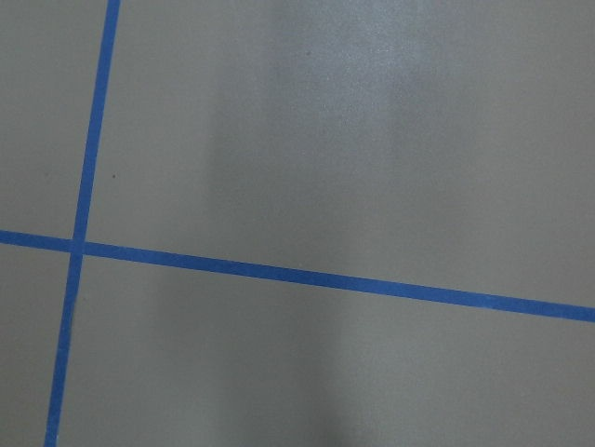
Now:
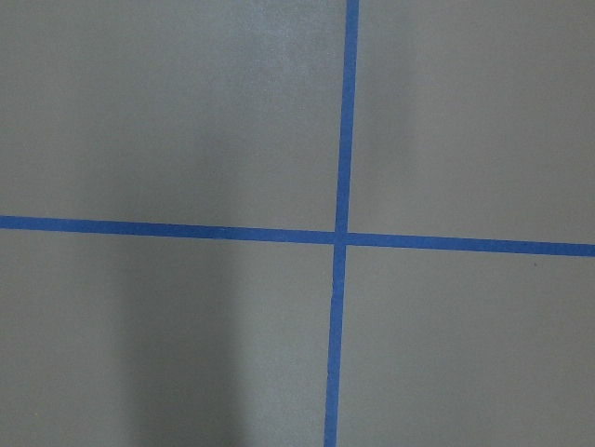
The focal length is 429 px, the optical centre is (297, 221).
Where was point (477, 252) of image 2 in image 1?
out of view
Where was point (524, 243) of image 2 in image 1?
out of view
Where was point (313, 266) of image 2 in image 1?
[585, 347]
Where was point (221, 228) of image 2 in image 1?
[484, 295]
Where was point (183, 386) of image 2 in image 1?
out of view
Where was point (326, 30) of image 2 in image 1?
out of view
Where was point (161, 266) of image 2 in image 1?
[414, 331]
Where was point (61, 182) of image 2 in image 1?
[315, 233]
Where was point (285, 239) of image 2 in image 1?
[556, 314]
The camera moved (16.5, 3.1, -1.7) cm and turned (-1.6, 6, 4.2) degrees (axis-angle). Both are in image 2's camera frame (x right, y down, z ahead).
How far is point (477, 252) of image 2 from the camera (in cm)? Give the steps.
In image 1: out of view, so can't triangulate
Depth ≈ 34.9 cm
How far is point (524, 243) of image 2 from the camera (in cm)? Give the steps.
In image 1: out of view, so can't triangulate
Depth ≈ 35.0 cm
